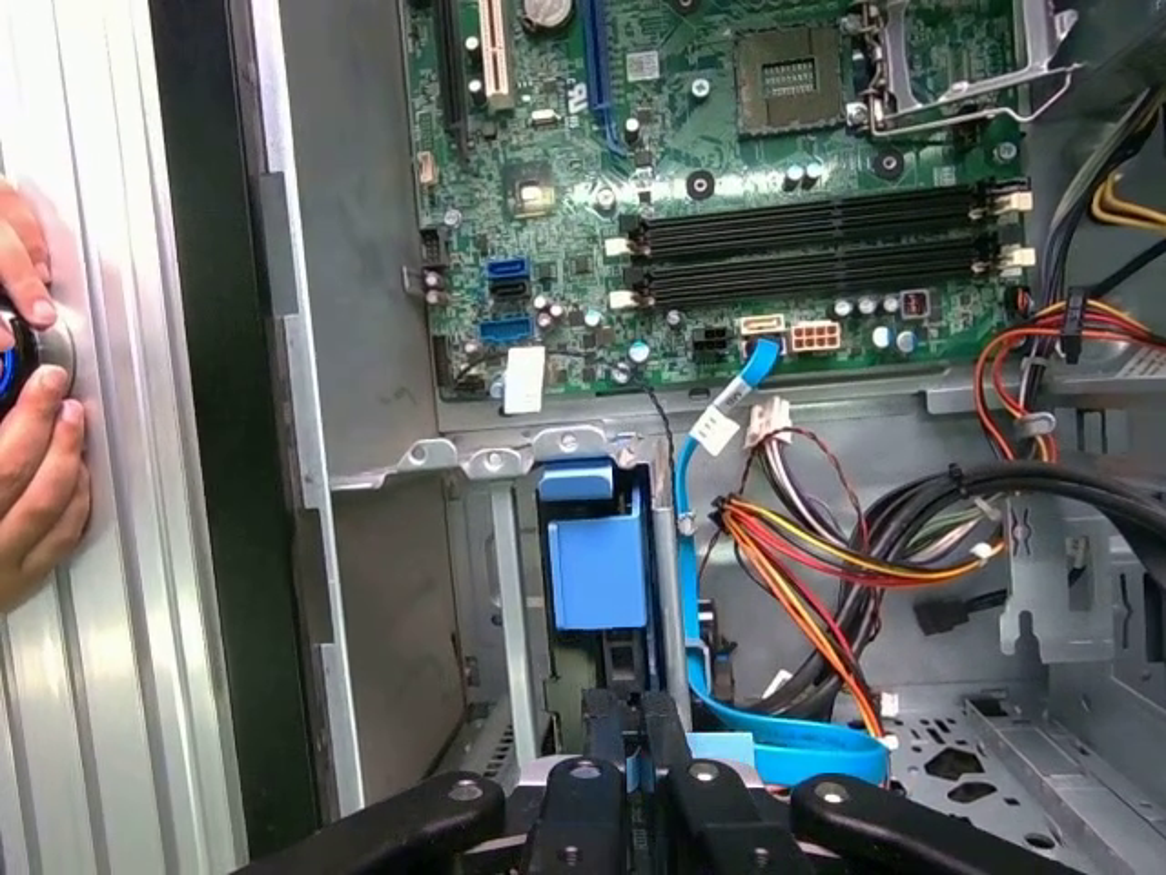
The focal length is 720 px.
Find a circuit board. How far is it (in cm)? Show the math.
Position in the image: (718, 117)
Opposite edges: (417, 200), (1018, 177)
Size in pixels = √((1018 − 417)² + (200 − 177)²) = 601 px
Physical size ≈ 24.2 cm
Depth = focal length × physical size / size in pixels = 720 × 24.2 / 601 = 29.0 cm
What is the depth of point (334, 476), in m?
0.170
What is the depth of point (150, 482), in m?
0.357
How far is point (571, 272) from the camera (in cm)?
30.5
